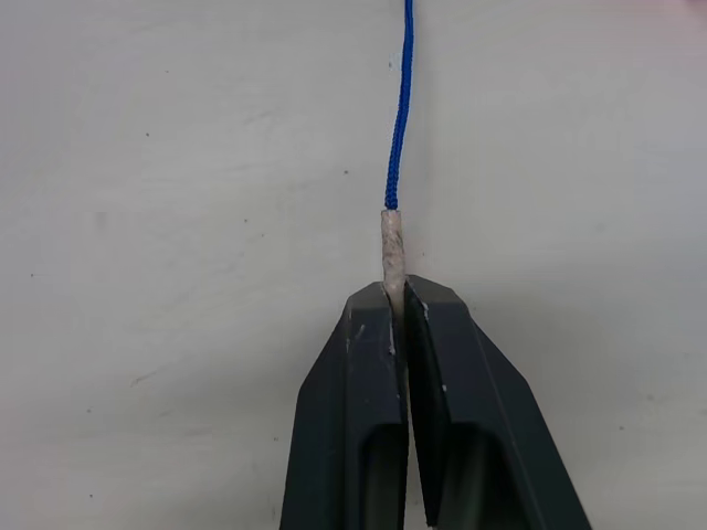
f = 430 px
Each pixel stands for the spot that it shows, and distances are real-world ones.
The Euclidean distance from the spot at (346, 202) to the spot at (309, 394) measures 5cm.
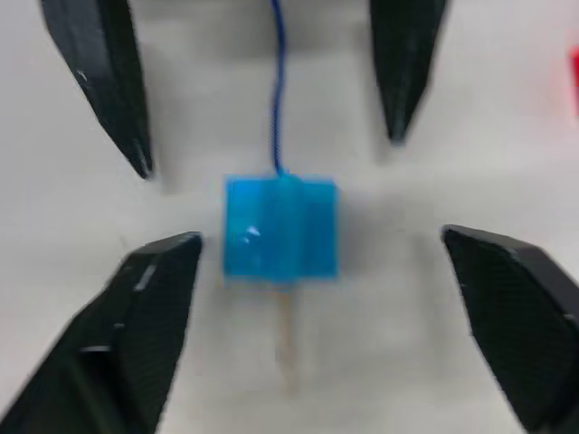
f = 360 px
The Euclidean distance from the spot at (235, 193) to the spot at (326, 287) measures 4cm.
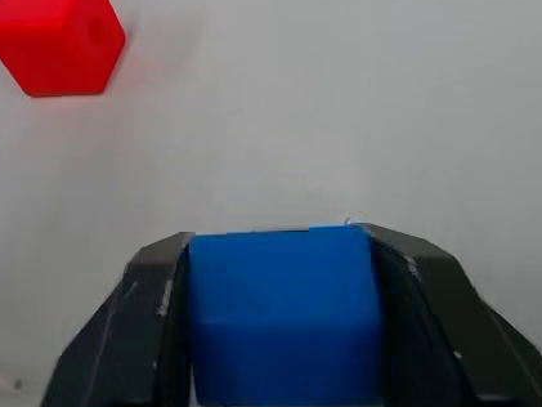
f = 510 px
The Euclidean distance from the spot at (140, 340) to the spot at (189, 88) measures 11cm.
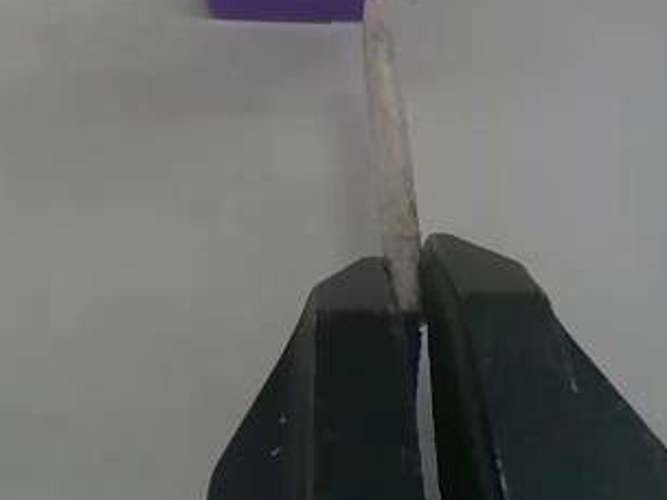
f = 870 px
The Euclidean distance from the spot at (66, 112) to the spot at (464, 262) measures 8cm.
